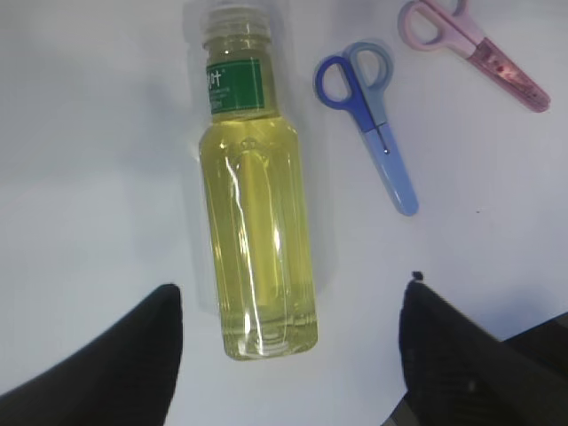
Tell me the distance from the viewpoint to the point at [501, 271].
I'd say 0.330 metres.

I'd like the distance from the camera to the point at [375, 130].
The depth is 0.300 metres.

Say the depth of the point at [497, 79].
Looks like 0.307 metres.

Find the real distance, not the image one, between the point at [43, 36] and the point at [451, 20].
0.268 metres

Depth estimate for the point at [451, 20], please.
Maybe 0.299 metres.

